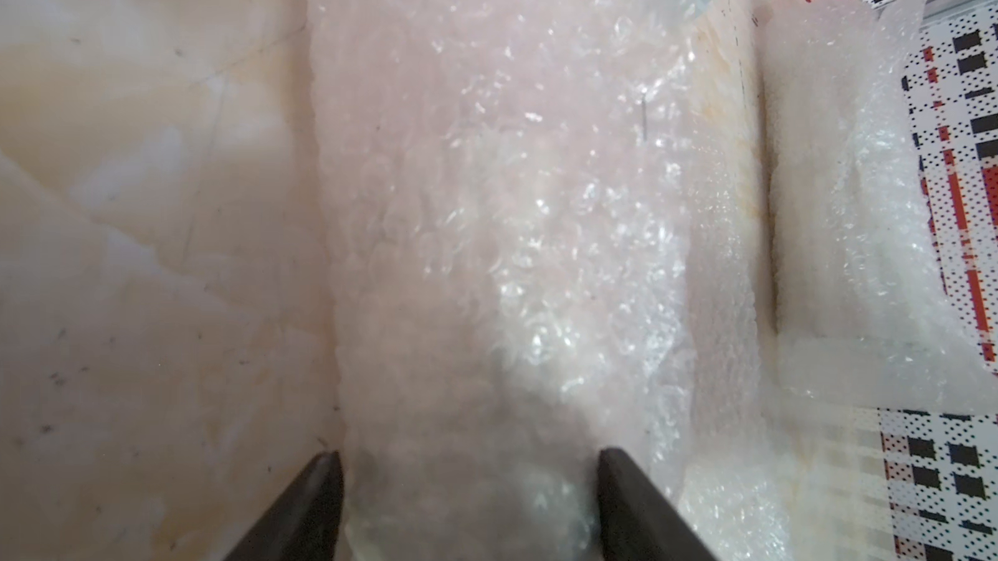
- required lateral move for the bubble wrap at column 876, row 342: right
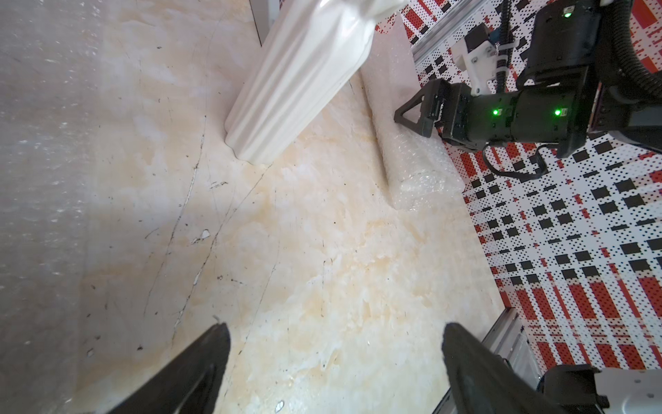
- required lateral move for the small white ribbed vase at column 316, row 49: left
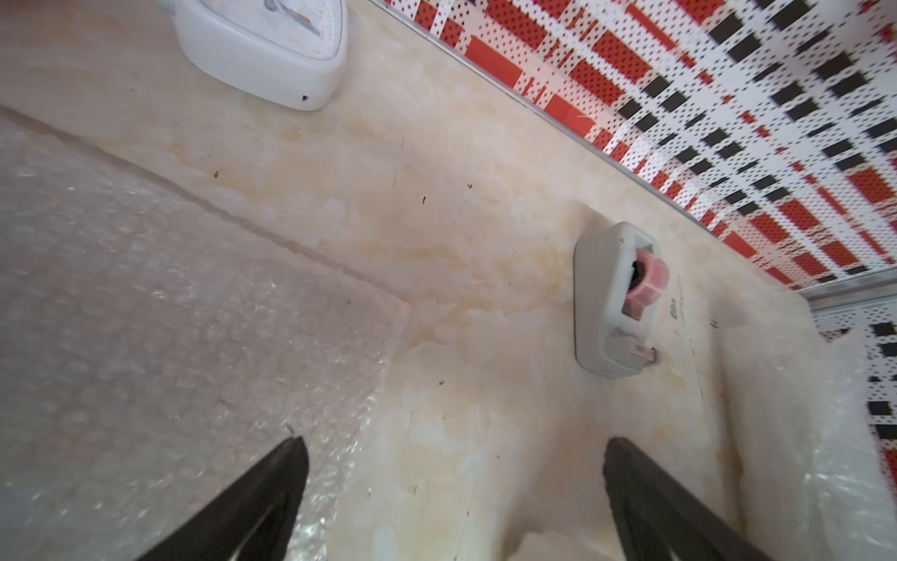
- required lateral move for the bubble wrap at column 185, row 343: left
